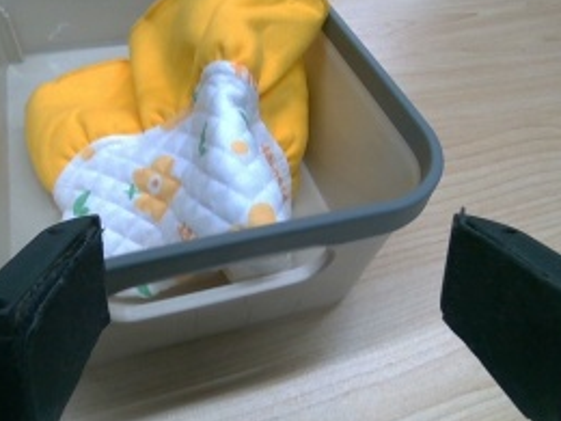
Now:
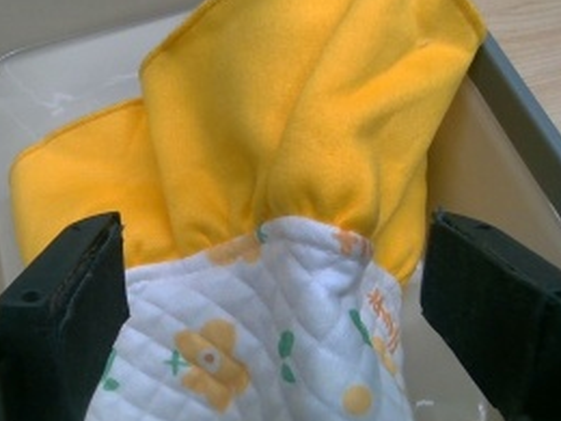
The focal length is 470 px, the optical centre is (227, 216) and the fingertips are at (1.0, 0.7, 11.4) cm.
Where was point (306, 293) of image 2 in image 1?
[215, 98]
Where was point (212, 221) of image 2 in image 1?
[166, 108]
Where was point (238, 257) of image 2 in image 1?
[180, 122]
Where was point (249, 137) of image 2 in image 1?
[190, 36]
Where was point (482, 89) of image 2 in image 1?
[335, 44]
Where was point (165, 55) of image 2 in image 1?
[146, 22]
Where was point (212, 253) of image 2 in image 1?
[164, 126]
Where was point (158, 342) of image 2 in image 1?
[121, 180]
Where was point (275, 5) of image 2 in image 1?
out of view
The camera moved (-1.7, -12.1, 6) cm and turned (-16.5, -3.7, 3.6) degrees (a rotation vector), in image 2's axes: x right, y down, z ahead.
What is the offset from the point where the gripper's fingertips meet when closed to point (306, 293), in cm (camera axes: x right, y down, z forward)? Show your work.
Match in image 1: (215, 98)
Lens distortion: small
With the camera's turn undone = (215, 98) rotated by (16.5, 3.7, -3.6) degrees = (233, -62)
Parallax in y = -62 - 293 = -355 px
Pixels from centre = -62 - 216 = -278 px
Depth = (focal length * move down - pixels from centre * move ahead) / parallax = (470 * (-12.1) - (-278) * 6) / (-355) = (-5687 - (-1668)) / (-355) = -4019 / (-355) = 11.3 cm
Right of the camera = (x - centre x) * depth / focal length = (306 - 227) * 11.3 / 470 = 1.9 cm
Down from the camera = (y - centre y) * depth / focal length = (293 - 216) * 11.3 / 470 = 1.9 cm
From the fingertips = (right, down, depth) - fingertips = (1.9, 1.9, 11.3) - (1.0, 0.7, 11.4) = (0.9, 1.2, -0.1) cm
If I closed now, would that point be between the fingertips? maybe
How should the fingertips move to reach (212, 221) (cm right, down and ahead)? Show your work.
Match in image 1: (166, 108)
Lens distortion: small
With the camera's turn undone = (166, 108) rotated by (16.5, 3.7, -3.6) degrees = (180, -44)
Parallax in y = -44 - 221 = -265 px
Pixels from centre = -44 - 216 = -260 px
Depth = (focal length * move down - pixels from centre * move ahead) / parallax = (470 * (-12.1) - (-260) * 6) / (-265) = (-5687 - (-1560)) / (-265) = -4127 / (-265) = 15.6 cm
Right of the camera = (x - centre x) * depth / focal length = (212 - 227) * 15.6 / 470 = -0.5 cm
Down from the camera = (y - centre y) * depth / focal length = (221 - 216) * 15.6 / 470 = 0.2 cm
From the fingertips = (right, down, depth) - fingertips = (-0.5, 0.2, 15.6) - (1.0, 0.7, 11.4) = (-1.5, -0.5, 4.2) cm
If I closed now, would that point be between the fingertips? no
